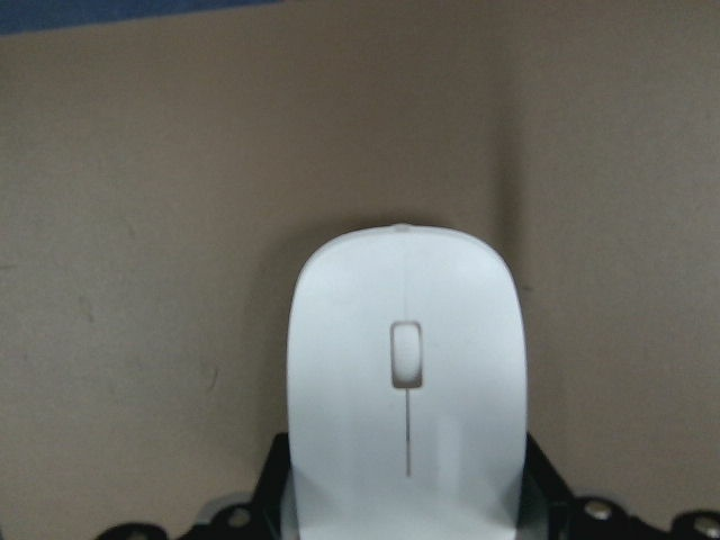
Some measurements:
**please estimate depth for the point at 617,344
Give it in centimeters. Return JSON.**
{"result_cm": 14.4}

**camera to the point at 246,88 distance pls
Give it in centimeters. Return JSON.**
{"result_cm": 12.6}

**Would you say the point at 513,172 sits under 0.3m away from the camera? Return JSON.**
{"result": true}

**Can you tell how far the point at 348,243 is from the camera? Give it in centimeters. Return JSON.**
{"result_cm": 12.5}

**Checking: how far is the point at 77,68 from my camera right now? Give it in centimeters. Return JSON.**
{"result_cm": 12.5}

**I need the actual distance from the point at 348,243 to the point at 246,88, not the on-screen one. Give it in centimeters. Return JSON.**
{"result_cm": 4.5}

